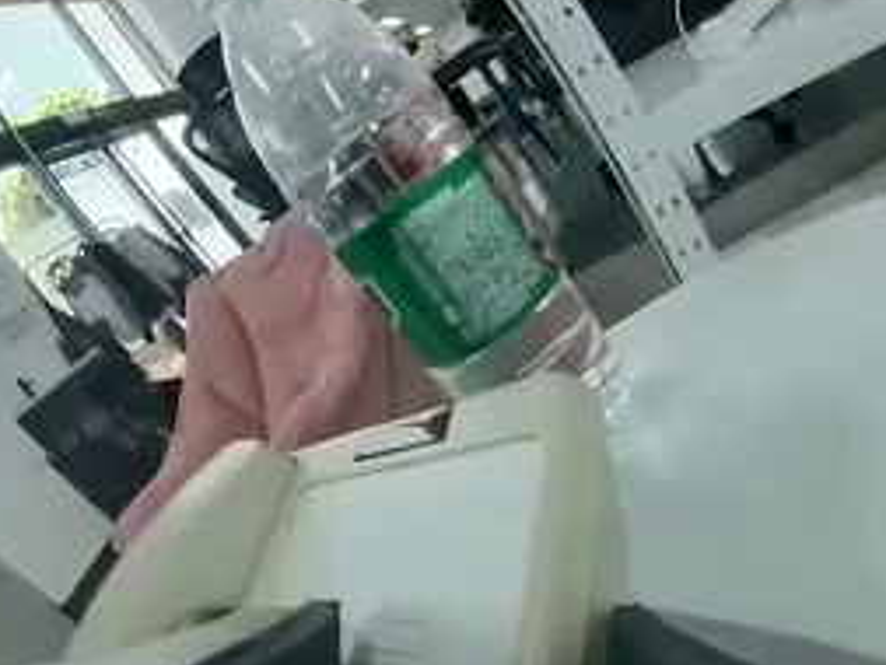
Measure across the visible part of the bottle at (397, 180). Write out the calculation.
Real span ~ 5.6 cm
Edge pixels: (325, 233), (466, 130)
Span in pixels = sqrt((466 - 325)**2 + (233 - 130)**2) = 175 px
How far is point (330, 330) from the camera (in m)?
0.867
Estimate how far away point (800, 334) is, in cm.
17.1
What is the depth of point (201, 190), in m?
5.312
